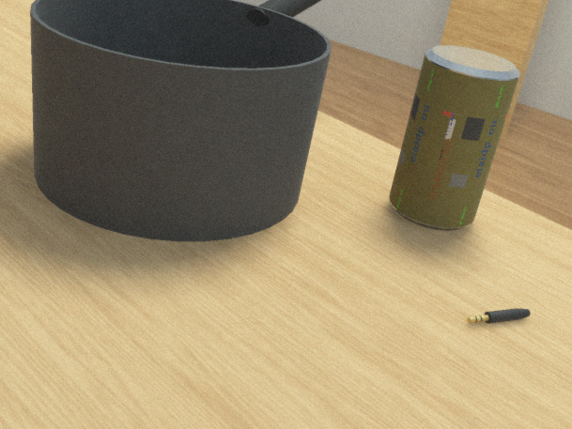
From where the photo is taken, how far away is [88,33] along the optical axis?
536mm

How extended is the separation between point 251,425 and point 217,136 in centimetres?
17.2

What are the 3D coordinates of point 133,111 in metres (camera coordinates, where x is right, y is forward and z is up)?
(-0.087, 0.404, 0.059)

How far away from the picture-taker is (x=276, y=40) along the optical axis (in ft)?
1.821

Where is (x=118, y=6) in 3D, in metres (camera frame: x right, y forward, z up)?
(-0.130, 0.546, 0.162)

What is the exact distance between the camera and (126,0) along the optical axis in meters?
0.547

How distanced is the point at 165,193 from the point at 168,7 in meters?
0.205

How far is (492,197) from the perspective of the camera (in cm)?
58.9

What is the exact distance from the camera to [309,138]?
0.488 m

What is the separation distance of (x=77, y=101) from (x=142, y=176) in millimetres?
57

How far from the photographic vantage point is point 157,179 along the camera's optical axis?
0.425 m

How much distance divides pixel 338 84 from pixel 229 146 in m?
2.544

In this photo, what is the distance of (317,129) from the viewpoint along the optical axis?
26.17 inches

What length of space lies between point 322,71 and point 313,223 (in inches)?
4.20

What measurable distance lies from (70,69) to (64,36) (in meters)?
0.019

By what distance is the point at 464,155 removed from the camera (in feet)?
1.601

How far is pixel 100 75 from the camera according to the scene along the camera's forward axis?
40.0 centimetres

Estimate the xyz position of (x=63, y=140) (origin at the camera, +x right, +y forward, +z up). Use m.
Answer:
(-0.137, 0.434, 0.046)
